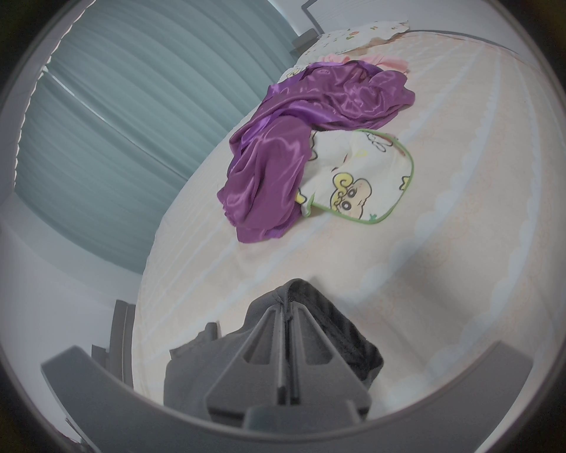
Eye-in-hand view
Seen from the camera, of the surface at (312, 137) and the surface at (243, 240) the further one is the surface at (243, 240).
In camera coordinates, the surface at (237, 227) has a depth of 7.7 inches.
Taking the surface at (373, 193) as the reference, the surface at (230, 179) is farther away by 1.6 inches.
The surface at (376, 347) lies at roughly 2.9 inches from the camera.
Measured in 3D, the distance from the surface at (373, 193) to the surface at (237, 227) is 6.3 inches.
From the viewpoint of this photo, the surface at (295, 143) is 4.6 inches away.
